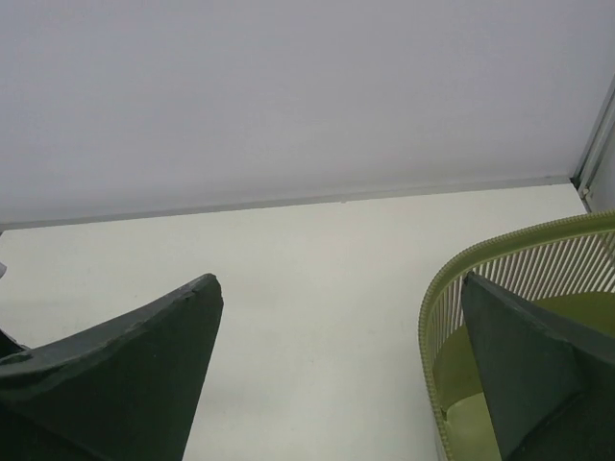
**Question:** For the spot at (329, 295) and the green basket at (590, 264), which is farther from the camera?
**Answer:** spot at (329, 295)

**Question:** Given the spot at (90, 51) and the spot at (343, 423), return the one farther from the camera.
**Answer:** spot at (90, 51)

**Question:** Distance of the spot at (208, 39) from the lens? In millimeters, please. Just the number.
**Answer:** 590

**Question:** Compare the depth of the spot at (80, 197) and the spot at (295, 303). Which is farther?
**Answer:** spot at (80, 197)

